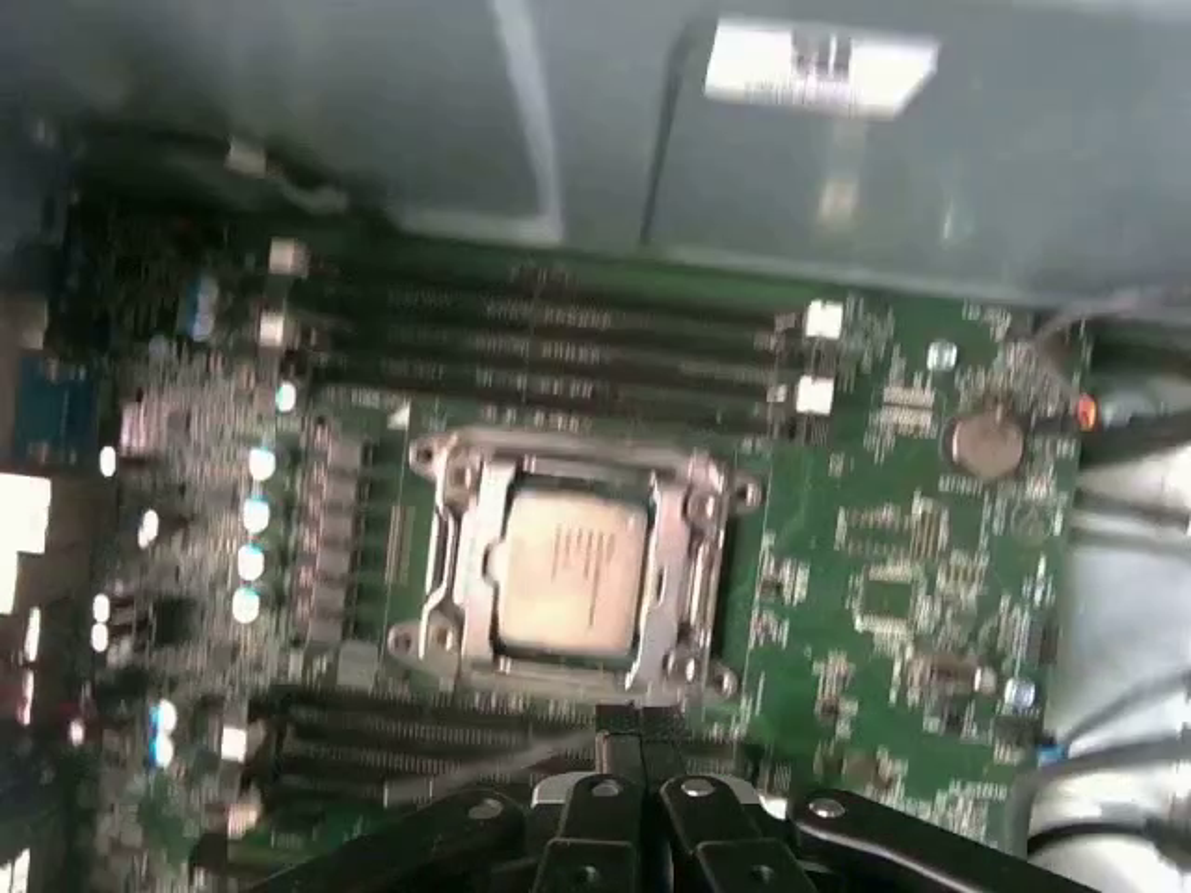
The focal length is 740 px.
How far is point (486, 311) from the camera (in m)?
0.217
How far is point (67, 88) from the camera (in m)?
0.148
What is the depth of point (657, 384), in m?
0.215
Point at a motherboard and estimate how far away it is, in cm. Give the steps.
Location: (456, 497)
Endpoints: (109, 545), (1054, 631)
Size in pixels = sqrt((1054 - 109)^2 + (631 - 545)^2) = 949 px
True size: about 28.1 cm
Distance = focal length * true size / size in pixels = 740 * 28.1 / 949 = 21.9 cm
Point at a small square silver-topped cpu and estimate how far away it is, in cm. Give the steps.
Location: (572, 549)
Endpoints: (560, 654), (581, 493)
Size in pixels = sqrt((581 - 560)^2 + (654 - 493)^2) = 162 px
True size: about 4.6 cm
Distance = focal length * true size / size in pixels = 740 * 4.6 / 162 = 21.0 cm
